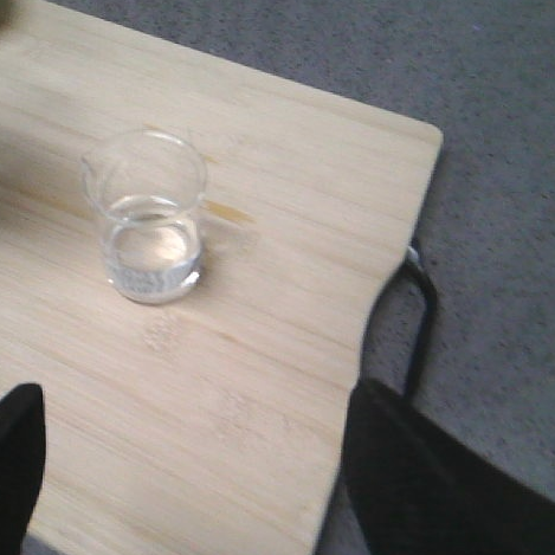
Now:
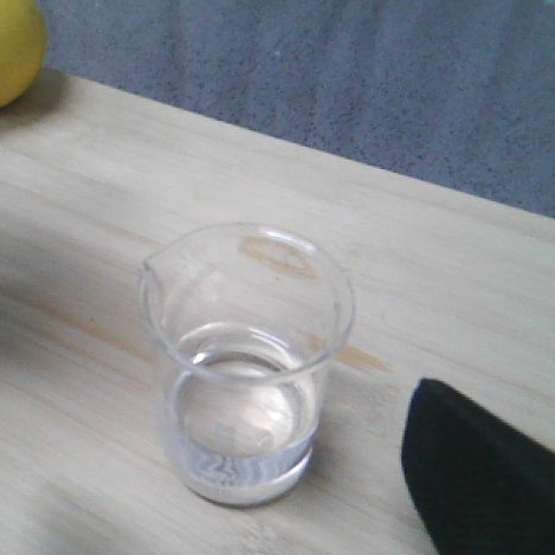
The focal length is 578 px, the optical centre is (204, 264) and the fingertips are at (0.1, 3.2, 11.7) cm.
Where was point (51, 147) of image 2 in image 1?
[6, 60]
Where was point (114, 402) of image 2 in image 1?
[73, 249]
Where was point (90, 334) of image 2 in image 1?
[52, 206]
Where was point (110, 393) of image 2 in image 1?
[70, 243]
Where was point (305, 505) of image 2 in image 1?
[194, 302]
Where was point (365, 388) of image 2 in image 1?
[237, 234]
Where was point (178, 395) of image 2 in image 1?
[114, 241]
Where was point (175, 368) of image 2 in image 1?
[110, 224]
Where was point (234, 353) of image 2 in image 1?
[147, 215]
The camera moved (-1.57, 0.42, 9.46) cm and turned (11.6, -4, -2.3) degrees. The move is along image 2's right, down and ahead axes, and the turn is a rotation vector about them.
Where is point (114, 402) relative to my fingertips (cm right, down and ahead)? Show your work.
In image 1: (73, 249)
Lens distortion: small
Without the rotation = (73, 249) rotated by (-11.6, 4, 2.3) degrees = (112, 362)
Disparity in y = 362 - 402 = -40 px
Pixels from centre = 362 - 264 = 98 px
Depth = (focal length × move down - pixels from centre × move ahead) / disparity = (578 × 0.42 - 98 × 9.46) / (-40) = (242.76 - 927.08) / (-40) = -684.32 / (-40) = 17.1 cm
Right of the camera = (x - centre x) × depth / focal length = (114 - 204) × 17.1 / 578 = -2.7 cm
Down from the camera = (y - centre y) × depth / focal length = (402 - 264) × 17.1 / 578 = 4.1 cm
Offset = (right, down, depth) - fingertips = (-2.7, 4.1, 17.1) - (0.1, 3.2, 11.7) = (-2.8, 0.9, 5.4) cm
If I closed now, would that point be between the fingertips? no
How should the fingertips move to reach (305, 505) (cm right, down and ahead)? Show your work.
In image 1: (194, 302)
Lens distortion: small
Without the rotation = (194, 302) rotated by (-11.6, 4, 2.3) degrees = (231, 423)
Disparity in y = 423 - 505 = -82 px
Pixels from centre = 423 - 264 = 159 px
Depth = (focal length × move down - pixels from centre × move ahead) / disparity = (578 × 0.42 - 159 × 9.46) / (-82) = (242.76 - 1504.14) / (-82) = -1261.38 / (-82) = 15.4 cm
Right of the camera = (x - centre x) × depth / focal length = (305 - 204) × 15.4 / 578 = 2.7 cm
Down from the camera = (y - centre y) × depth / focal length = (505 - 264) × 15.4 / 578 = 6.4 cm
Offset = (right, down, depth) - fingertips = (2.7, 6.4, 15.4) - (0.1, 3.2, 11.7) = (2.6, 3.2, 3.7) cm
If I closed now, would that point be between the fingertips? no
